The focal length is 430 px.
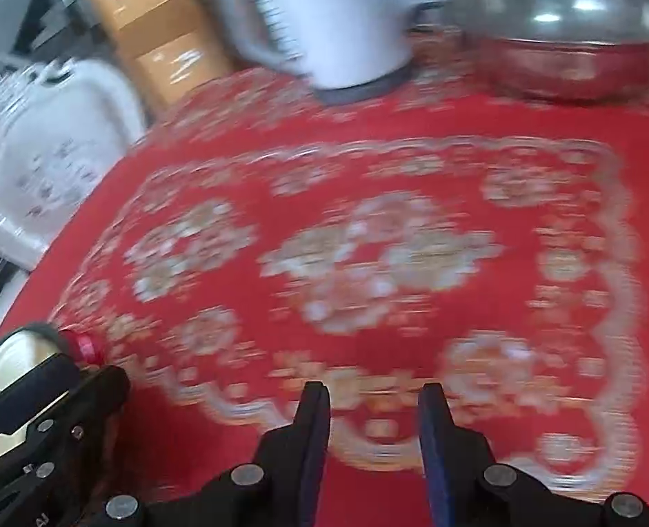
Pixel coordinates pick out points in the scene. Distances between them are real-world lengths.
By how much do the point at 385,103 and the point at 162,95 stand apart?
3.599 feet

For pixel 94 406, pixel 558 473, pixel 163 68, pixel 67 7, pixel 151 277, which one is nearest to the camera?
pixel 94 406

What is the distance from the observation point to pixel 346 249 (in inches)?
12.22

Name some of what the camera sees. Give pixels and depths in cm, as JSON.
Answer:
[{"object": "plate", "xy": [10, 363], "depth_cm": 25.5}]

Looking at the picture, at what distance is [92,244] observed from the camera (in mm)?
504

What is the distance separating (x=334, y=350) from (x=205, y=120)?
486mm

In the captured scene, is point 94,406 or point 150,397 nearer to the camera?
point 94,406

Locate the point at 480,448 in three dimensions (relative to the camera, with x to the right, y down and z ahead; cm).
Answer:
(3.4, 4.2, 8.4)

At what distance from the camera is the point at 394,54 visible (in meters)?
0.44

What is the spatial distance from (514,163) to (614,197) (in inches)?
3.36

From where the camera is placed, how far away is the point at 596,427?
0.17 meters

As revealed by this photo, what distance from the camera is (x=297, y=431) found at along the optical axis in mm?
96

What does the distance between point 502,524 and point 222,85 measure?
77.6 centimetres

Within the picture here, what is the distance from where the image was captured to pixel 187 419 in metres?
0.27

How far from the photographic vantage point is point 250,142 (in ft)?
1.62

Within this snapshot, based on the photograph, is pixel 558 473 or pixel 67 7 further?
pixel 67 7

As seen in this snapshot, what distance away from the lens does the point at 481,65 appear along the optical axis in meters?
0.36

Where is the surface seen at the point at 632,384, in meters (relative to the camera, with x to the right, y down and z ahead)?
(0.156, 0.061, 0.170)
